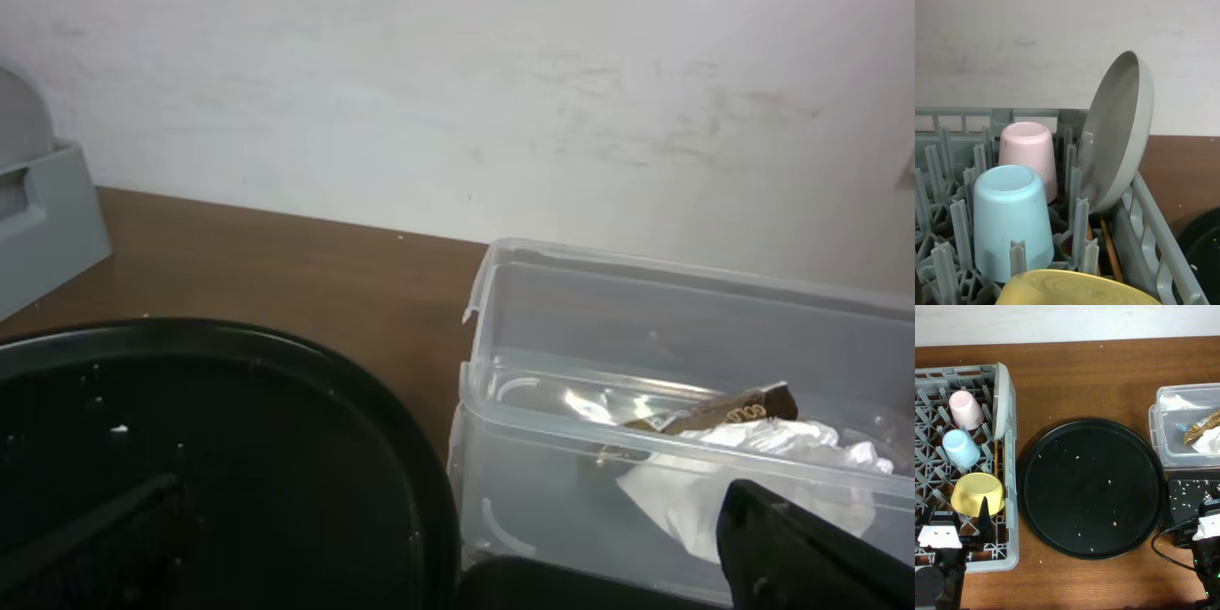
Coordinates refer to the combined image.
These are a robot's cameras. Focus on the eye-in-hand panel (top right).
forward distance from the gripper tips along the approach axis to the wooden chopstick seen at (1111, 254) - 173 mm
